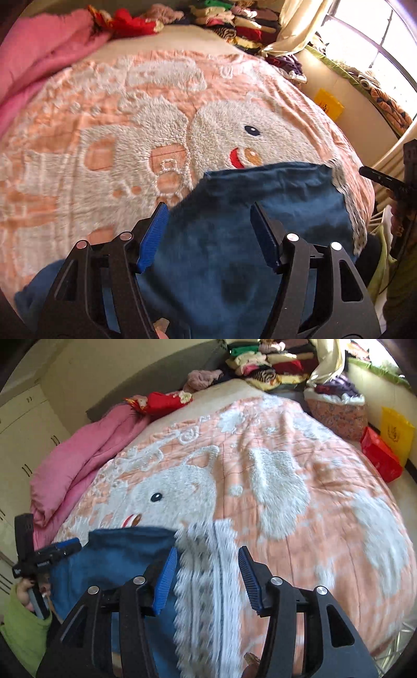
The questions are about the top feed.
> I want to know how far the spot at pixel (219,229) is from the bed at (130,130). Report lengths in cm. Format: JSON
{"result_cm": 17.3}
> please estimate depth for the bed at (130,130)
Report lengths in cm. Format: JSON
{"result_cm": 20.4}
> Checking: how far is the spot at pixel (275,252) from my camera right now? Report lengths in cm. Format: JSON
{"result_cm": 6.5}
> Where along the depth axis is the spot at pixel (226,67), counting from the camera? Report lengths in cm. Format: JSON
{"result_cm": 41.5}
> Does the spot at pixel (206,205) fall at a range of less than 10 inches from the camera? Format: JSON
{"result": true}
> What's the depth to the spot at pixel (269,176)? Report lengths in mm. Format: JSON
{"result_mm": 191}
